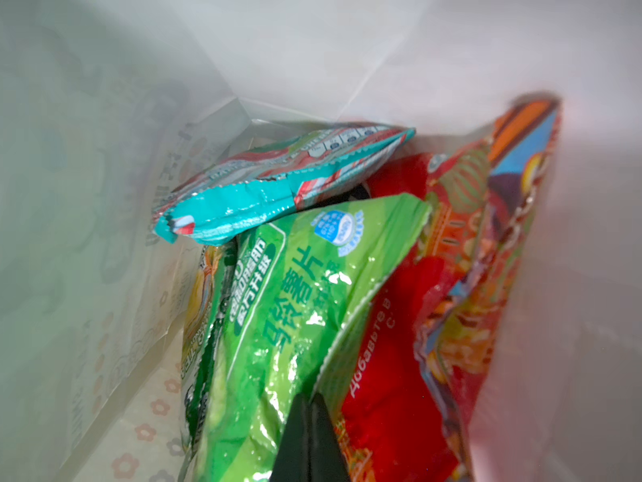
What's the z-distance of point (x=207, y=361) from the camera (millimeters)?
Around 131 millimeters.

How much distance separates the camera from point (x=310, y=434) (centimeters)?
I'd say 7.2 centimeters.

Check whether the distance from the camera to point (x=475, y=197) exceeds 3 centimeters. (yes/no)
Yes.

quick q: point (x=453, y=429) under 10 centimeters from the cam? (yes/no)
Yes.

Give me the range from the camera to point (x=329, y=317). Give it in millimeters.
Depth: 82 millimeters.

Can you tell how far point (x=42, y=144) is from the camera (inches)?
The camera is 2.9 inches from point (x=42, y=144).

